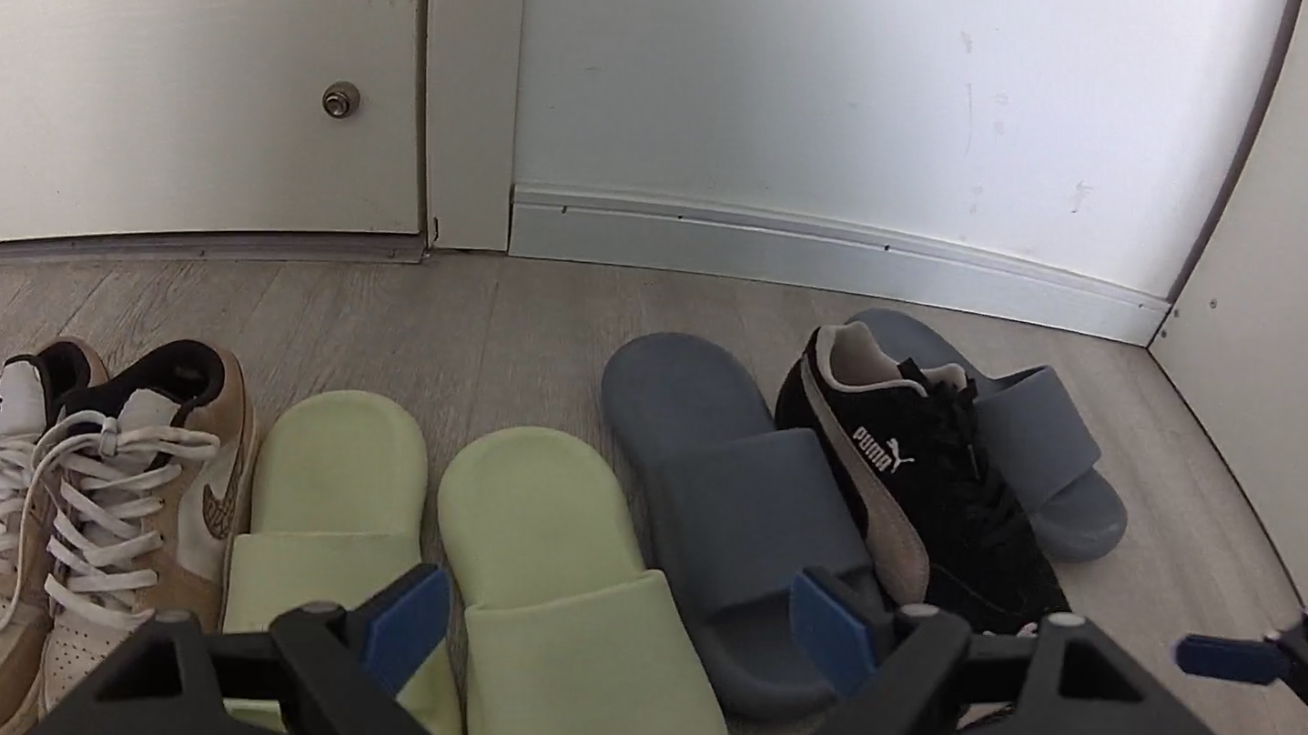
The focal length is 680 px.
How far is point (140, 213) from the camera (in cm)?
49.6
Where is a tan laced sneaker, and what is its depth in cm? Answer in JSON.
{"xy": [145, 464], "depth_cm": 28.3}
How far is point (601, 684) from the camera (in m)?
0.295
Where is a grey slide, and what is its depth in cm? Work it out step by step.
Pixel: (746, 505)
Edge pixels: (656, 555), (832, 477)
Size in the image = sqrt((832 - 656)^2 + (555 - 477)^2) = 193 px
Actual size ≈ 10.8 cm
Distance = focal length * actual size / size in the image = 680 * 10.8 / 193 = 38.1 cm
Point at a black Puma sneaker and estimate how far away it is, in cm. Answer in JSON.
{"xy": [948, 533], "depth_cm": 35.1}
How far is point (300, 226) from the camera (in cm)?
52.8
